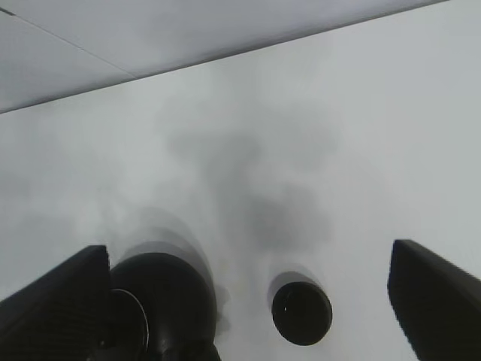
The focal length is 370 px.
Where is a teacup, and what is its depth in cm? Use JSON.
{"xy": [301, 312], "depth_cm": 33.2}
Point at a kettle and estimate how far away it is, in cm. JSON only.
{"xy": [161, 307], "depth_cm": 31.8}
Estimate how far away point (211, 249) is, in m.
0.397
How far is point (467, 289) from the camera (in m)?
0.086
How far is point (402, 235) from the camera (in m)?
0.323
